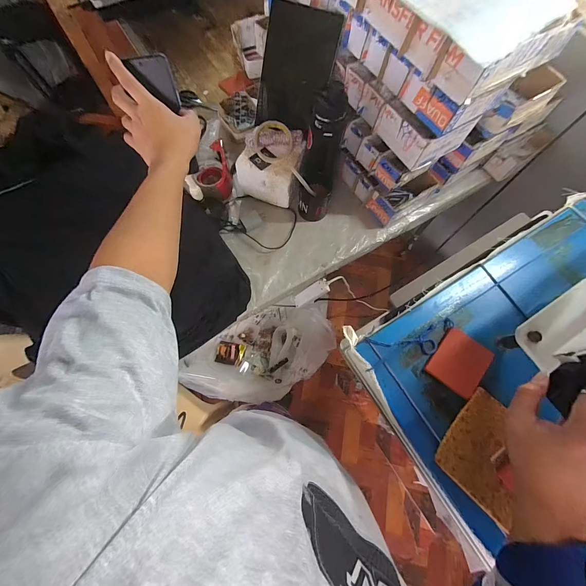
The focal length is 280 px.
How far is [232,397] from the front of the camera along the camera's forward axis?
846mm

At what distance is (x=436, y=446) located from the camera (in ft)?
1.41

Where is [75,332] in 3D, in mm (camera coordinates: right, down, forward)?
(-181, 33, 237)

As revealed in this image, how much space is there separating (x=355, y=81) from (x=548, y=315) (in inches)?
23.62

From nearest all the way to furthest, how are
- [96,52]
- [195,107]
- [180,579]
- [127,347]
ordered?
[180,579] < [127,347] < [195,107] < [96,52]

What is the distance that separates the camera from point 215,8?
3.624ft

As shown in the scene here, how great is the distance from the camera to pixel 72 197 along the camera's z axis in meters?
0.75

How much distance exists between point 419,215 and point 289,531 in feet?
2.60

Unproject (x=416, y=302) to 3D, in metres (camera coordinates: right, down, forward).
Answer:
(0.222, 0.017, 0.511)

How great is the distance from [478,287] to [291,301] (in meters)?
0.50

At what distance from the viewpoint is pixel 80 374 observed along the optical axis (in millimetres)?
200

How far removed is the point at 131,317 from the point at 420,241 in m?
1.39

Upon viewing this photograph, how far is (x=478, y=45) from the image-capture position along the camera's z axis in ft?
1.30

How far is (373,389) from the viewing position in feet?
1.50

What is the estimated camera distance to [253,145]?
68.5cm

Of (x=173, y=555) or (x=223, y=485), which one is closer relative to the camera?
(x=173, y=555)

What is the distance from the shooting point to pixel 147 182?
381 mm

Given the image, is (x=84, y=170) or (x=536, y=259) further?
(x=84, y=170)

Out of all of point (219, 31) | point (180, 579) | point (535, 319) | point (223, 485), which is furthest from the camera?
point (219, 31)

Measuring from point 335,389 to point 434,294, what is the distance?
38.01 inches

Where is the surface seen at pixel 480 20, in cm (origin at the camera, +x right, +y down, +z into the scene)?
(27.3, -39.7, 41.4)

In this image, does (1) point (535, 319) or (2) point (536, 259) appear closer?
(1) point (535, 319)

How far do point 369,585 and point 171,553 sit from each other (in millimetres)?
184
